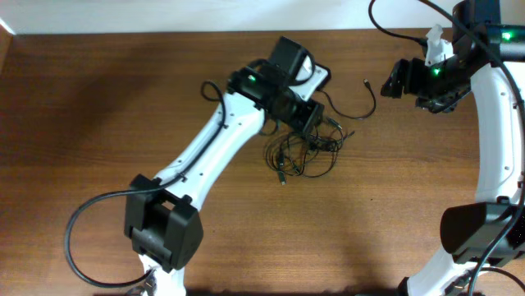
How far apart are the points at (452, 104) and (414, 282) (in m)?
0.32
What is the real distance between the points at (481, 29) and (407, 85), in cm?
16.7
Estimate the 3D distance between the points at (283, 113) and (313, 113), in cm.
6.3
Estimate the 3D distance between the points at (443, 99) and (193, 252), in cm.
49.3
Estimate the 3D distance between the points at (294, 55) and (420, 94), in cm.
23.0
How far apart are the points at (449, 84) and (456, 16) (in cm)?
10.5
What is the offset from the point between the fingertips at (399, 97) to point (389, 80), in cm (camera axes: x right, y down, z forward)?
-3.4, -2.6, -3.8
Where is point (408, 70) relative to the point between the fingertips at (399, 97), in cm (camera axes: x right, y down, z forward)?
-1.5, -3.7, -8.2
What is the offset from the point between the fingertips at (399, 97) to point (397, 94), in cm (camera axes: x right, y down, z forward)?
-3.6, 0.7, -8.7
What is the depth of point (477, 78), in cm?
49.9
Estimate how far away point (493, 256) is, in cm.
49.0
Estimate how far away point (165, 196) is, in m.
0.49
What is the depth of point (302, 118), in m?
0.71
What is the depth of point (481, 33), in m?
0.49
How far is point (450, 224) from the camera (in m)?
0.51
